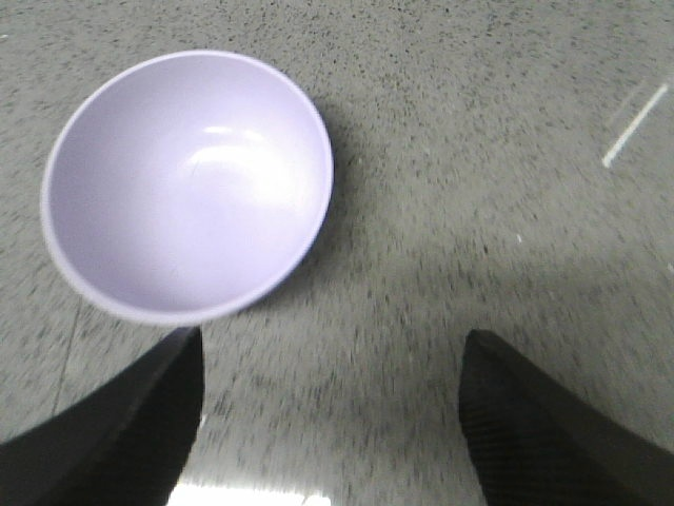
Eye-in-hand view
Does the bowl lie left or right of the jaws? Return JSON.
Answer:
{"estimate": "left"}
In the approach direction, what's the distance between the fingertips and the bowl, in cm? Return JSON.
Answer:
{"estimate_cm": 18.5}
